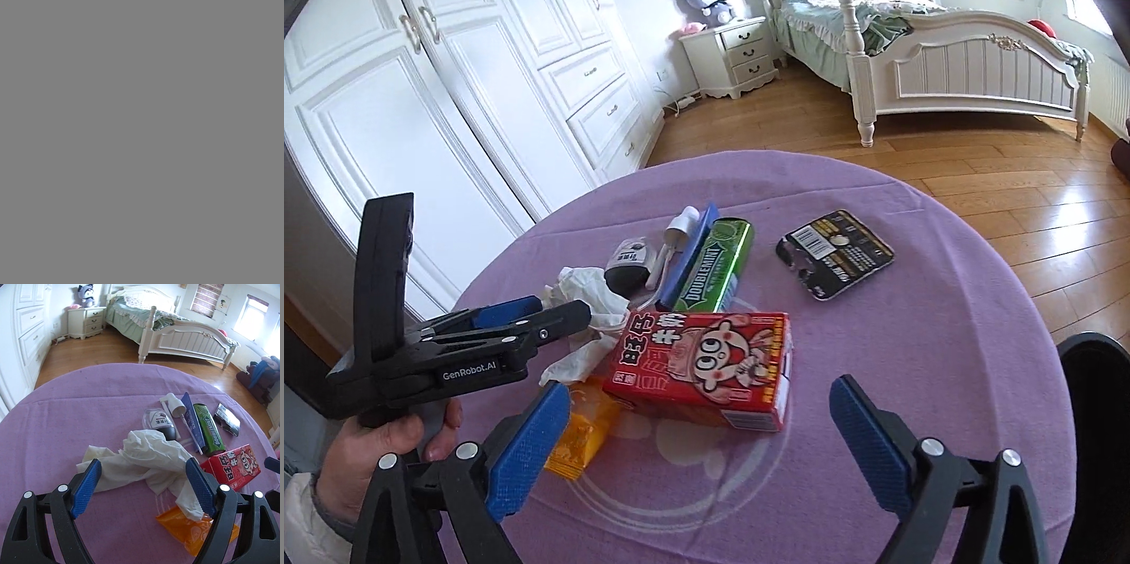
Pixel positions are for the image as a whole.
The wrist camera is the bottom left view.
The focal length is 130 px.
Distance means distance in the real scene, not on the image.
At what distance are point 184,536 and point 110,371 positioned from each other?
0.840 ft

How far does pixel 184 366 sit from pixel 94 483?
1.90 metres

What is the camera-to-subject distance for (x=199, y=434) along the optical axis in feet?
0.53

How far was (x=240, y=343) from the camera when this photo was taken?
6.894ft

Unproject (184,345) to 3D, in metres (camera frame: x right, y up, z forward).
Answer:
(0.560, 1.012, 1.433)

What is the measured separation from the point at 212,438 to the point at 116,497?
13.7 cm

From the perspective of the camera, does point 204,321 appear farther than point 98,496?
Yes

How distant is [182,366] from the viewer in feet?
5.38

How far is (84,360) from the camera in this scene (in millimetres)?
1333

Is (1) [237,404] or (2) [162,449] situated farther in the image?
(1) [237,404]

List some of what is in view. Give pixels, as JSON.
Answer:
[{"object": "dark red seat", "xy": [263, 376]}]

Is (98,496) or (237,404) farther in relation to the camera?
(237,404)

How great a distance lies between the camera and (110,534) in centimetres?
8.7

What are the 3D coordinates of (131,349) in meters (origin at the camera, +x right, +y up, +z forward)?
(-0.131, 1.070, 1.698)

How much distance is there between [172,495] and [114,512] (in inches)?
2.35

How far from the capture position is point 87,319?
1.60m

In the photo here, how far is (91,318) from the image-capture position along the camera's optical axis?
163.8 centimetres

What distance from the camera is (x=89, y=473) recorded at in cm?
9.1
